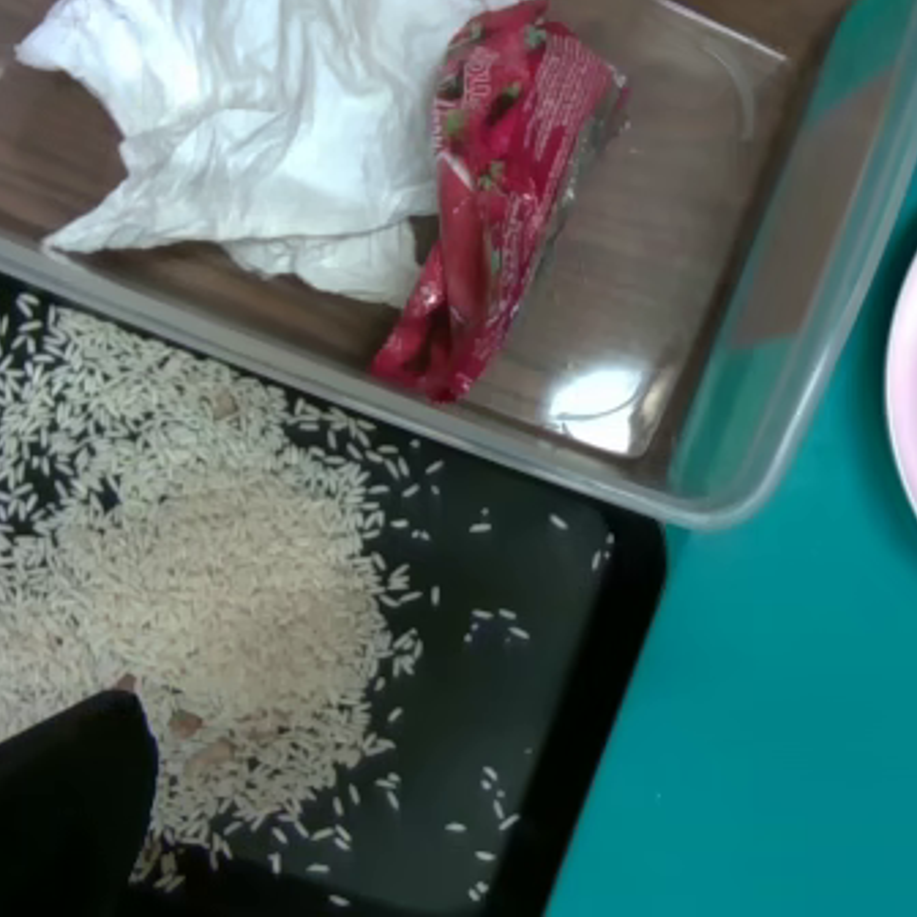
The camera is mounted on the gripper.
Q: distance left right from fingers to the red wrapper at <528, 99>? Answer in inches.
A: 0.6 in left
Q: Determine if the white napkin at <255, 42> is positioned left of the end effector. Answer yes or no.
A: yes
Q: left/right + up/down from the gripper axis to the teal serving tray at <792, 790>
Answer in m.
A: 0.075 m right and 0.180 m down
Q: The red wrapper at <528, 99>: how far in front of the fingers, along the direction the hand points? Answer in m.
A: 0.207 m
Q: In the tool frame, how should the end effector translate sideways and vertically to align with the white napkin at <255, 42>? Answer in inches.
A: 3.8 in left and 2.4 in up
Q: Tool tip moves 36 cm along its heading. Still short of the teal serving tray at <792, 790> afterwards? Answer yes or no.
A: no
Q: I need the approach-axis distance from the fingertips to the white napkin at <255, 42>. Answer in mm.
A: 212 mm
